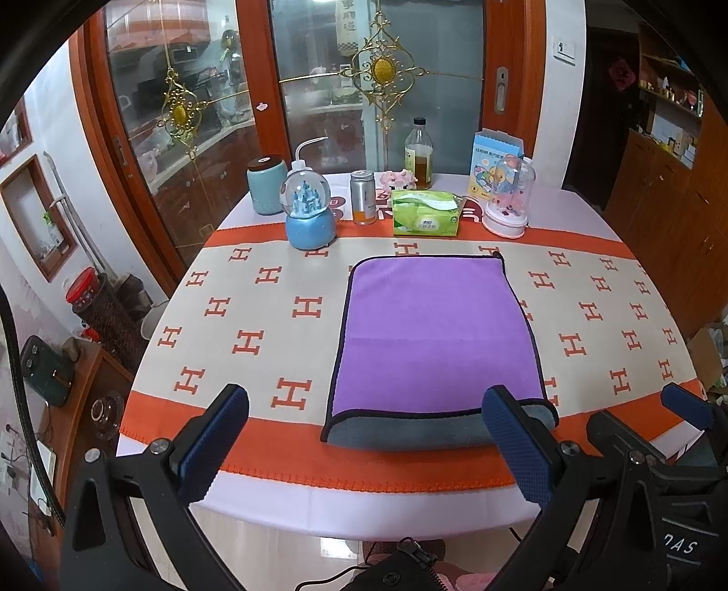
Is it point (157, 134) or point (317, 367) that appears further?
point (157, 134)

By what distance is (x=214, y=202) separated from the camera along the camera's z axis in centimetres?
96.9

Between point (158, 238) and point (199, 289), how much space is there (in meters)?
0.889

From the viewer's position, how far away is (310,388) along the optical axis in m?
0.354

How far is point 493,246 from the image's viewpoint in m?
0.528

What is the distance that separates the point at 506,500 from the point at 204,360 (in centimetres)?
46.5

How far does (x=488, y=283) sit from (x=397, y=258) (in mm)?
170

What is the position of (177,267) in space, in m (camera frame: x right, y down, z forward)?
(-0.934, -0.207, 1.184)

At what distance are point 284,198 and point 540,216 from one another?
0.641 metres

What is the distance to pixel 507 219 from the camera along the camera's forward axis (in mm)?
524

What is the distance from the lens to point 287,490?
0.266m

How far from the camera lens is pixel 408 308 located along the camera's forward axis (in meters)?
0.427

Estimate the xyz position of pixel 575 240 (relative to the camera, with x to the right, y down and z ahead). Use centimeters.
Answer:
(54.2, -17.1, 54.5)

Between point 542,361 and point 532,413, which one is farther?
point 542,361

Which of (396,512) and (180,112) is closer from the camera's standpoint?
(396,512)

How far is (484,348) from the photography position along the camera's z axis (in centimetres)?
37.1

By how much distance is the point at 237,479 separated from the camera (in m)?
0.271
